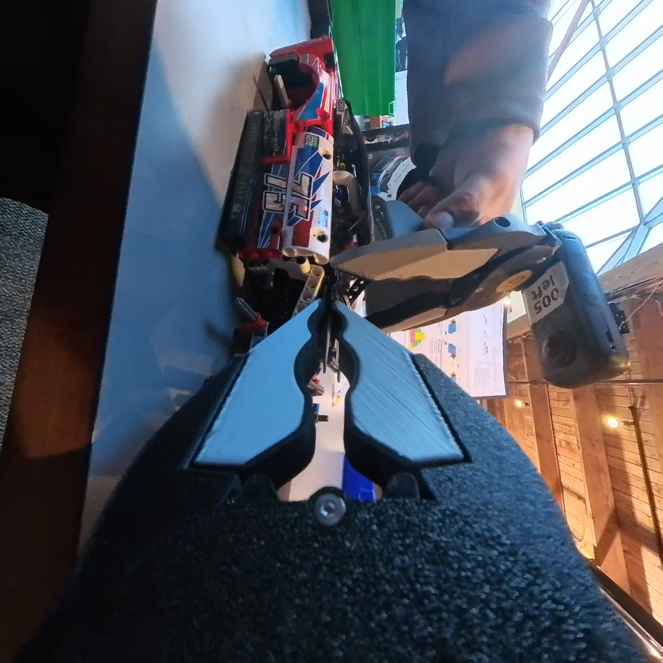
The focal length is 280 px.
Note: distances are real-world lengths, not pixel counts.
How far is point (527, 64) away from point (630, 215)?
5761 millimetres

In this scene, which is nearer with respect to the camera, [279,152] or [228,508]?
[228,508]

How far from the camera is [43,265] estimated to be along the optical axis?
84mm

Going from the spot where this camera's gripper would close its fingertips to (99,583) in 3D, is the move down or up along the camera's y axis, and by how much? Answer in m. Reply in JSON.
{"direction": "down", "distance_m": 0.055}

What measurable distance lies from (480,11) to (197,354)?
0.888ft

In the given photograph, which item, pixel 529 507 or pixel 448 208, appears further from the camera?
pixel 448 208

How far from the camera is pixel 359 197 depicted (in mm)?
188

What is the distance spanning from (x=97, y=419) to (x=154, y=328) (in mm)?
32

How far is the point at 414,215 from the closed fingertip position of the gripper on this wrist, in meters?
0.095

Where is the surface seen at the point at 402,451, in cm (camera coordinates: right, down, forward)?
(1.7, 2.9, 6.6)

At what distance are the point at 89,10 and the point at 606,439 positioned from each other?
5.168m

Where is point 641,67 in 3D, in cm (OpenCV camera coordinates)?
(420.4, -358.9, 377.7)

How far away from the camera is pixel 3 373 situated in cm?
57.1

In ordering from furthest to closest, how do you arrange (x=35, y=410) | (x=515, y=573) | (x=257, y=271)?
(x=257, y=271) → (x=35, y=410) → (x=515, y=573)

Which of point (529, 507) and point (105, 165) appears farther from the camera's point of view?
point (105, 165)

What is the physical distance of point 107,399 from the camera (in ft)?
0.267

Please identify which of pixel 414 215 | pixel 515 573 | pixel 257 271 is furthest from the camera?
pixel 414 215

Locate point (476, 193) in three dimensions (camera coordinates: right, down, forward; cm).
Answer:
(9.4, -9.0, 18.1)

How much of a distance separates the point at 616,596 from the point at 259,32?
5.143 meters

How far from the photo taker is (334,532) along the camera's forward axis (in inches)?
2.00

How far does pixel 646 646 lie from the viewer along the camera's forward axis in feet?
8.215

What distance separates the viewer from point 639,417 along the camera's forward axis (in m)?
3.040

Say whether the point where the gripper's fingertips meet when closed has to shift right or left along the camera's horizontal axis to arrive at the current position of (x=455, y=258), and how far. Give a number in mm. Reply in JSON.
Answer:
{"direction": "right", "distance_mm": 73}

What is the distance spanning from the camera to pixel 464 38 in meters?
0.186

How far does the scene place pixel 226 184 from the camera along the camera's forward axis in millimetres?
147

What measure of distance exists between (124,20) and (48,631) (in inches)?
6.74

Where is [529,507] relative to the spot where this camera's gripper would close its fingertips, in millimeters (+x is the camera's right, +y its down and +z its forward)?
(40, 49, -97)
